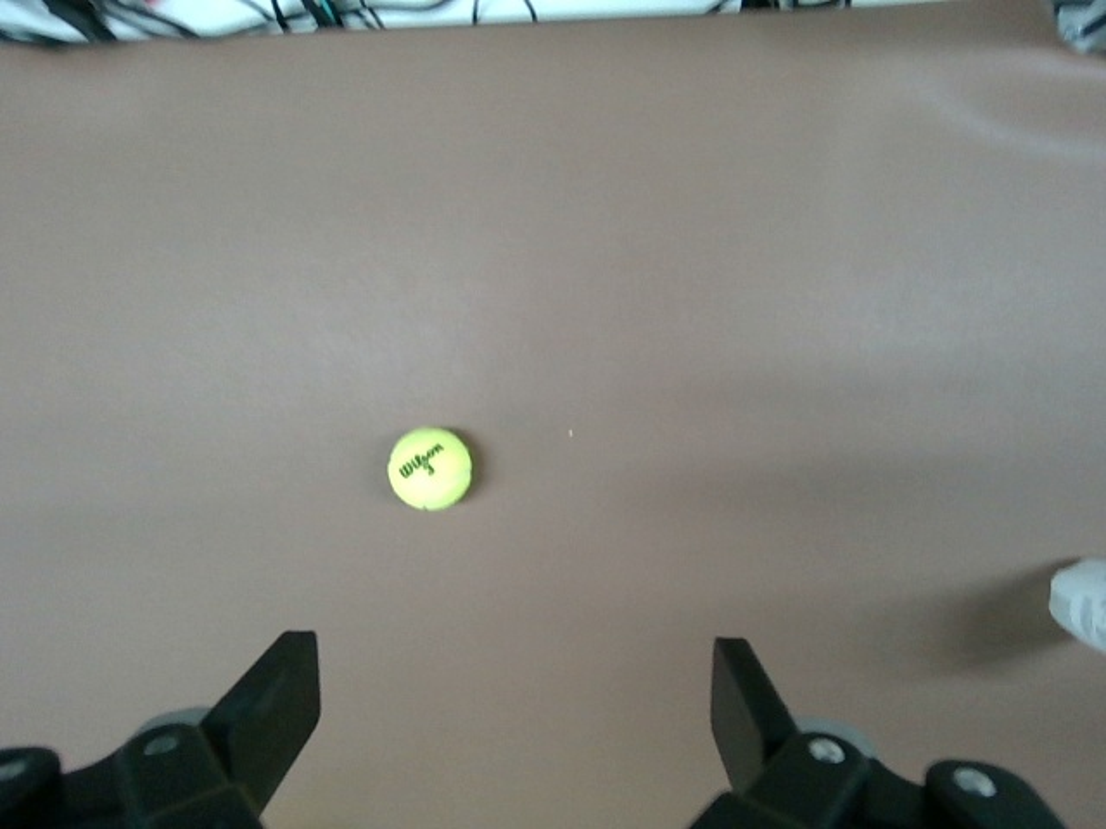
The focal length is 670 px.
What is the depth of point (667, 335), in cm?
58.9
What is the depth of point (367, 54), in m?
0.573
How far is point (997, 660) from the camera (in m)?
0.609
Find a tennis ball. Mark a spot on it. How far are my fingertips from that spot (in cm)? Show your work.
Where the fingertips would meet: pixel (516, 675), depth ≈ 16.4 cm
Tennis ball: pixel (432, 461), depth ≈ 54.3 cm
Forward = object depth - fingertip depth = 54.3 - 16.4 = 37.9 cm
Right of the fingertips ≈ -9.1 cm
Down from the fingertips ≈ -3.0 cm
Distance = sqrt(forward^2 + right^2 + down^2) = sqrt(37.9^2 + (-9.1)^2 + (-3.0)^2) = 39.1 cm
